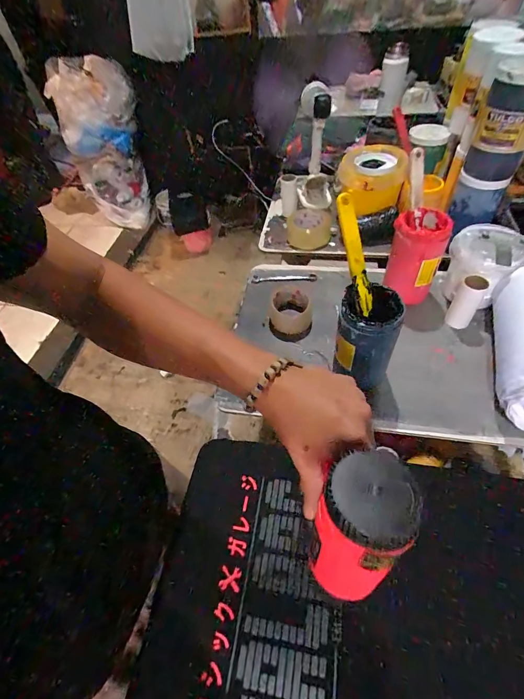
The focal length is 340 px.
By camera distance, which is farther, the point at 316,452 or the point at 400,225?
the point at 400,225

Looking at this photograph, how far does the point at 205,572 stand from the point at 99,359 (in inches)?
57.79

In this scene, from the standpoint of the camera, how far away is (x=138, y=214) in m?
2.179

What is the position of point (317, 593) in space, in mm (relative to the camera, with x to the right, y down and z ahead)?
(71, 312, 440)

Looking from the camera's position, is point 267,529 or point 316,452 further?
point 267,529

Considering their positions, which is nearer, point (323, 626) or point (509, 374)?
point (323, 626)

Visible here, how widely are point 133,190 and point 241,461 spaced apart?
2.044 m

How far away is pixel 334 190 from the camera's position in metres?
0.989

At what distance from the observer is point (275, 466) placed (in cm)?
54.5

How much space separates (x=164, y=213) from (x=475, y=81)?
6.020 ft

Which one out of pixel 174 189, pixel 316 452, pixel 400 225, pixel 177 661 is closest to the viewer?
pixel 316 452

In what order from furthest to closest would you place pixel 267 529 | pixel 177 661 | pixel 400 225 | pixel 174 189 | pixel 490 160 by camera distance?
pixel 174 189
pixel 490 160
pixel 400 225
pixel 267 529
pixel 177 661

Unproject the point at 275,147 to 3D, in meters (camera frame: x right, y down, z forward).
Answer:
(0.053, -0.777, 1.328)

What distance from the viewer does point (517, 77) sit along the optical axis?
56.9 cm

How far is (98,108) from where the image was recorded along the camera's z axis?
5.500ft

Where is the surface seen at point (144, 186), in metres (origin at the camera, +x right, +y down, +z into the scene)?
(-0.729, -1.011, 2.139)

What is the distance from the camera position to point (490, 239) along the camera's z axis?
2.152ft

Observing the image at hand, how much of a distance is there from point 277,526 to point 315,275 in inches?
21.05

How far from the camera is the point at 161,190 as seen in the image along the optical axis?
7.143 ft

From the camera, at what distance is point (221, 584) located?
0.453 m

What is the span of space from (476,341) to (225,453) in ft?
1.685

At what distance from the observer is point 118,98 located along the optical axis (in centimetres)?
168.4

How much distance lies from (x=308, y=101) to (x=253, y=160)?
0.784m
